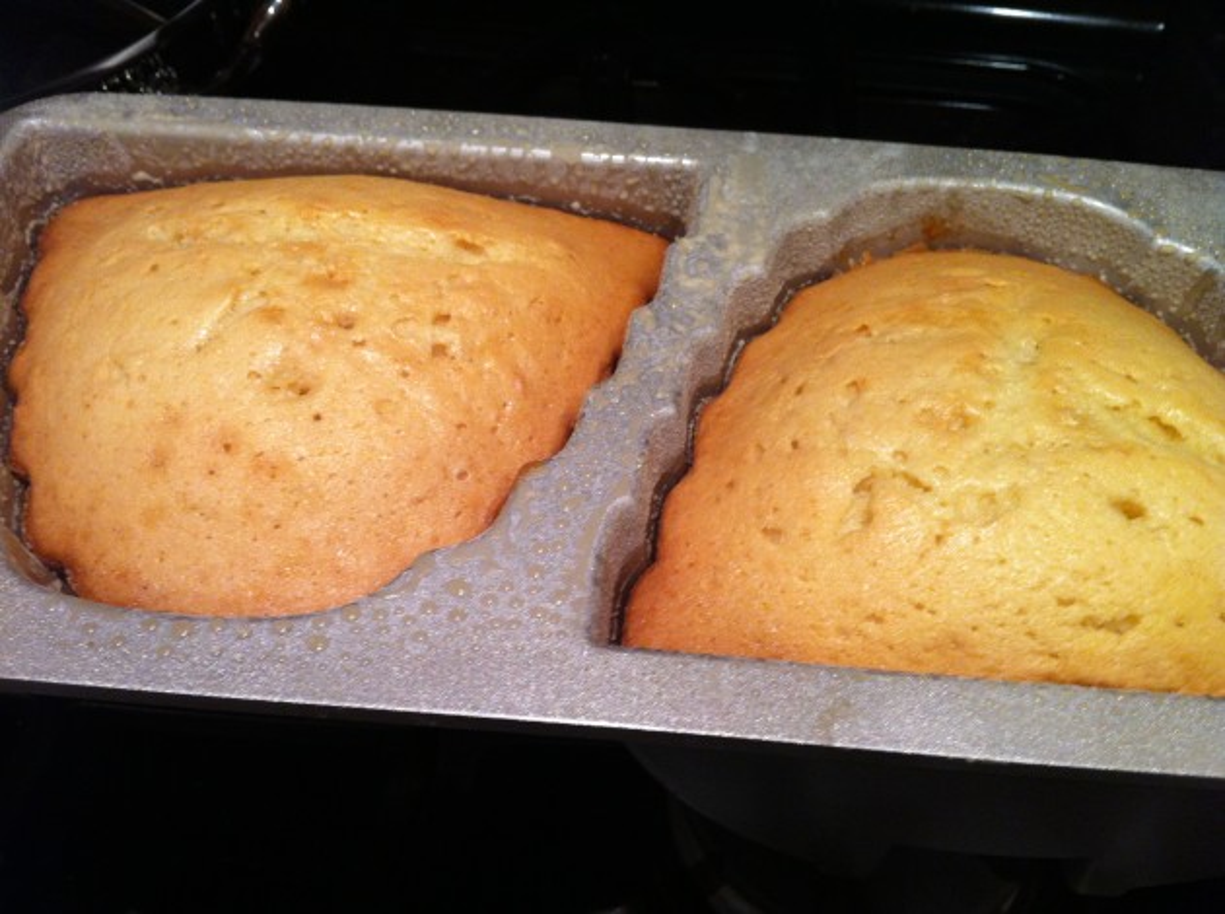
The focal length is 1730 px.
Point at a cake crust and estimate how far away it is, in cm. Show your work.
Pixel: (302, 380)
Edge pixels: (16, 461), (658, 275)
Apparent size = √((658 − 16)² + (461 − 275)²) = 668 px
Real size ≈ 16.0 cm
Distance = focal length × real size ÷ apparent size = 1730 × 16.0 ÷ 668 = 41.4 cm
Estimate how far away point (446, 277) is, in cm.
42.8
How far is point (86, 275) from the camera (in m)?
0.435
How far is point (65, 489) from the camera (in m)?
0.410
